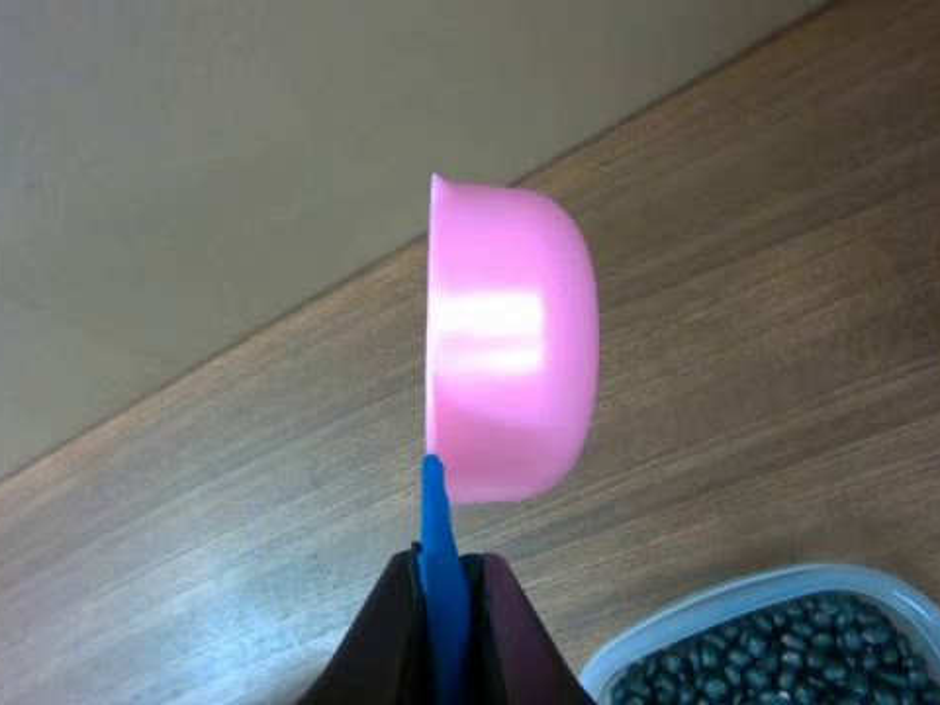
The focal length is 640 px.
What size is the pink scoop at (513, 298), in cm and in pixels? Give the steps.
True size ≈ 5.8 cm
Edge pixels: (508, 499), (516, 190)
Size in pixels = sqrt((516 - 508)^2 + (499 - 190)^2) = 309 px
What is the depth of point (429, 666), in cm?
7.3
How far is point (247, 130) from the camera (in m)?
0.338
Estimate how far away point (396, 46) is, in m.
0.325
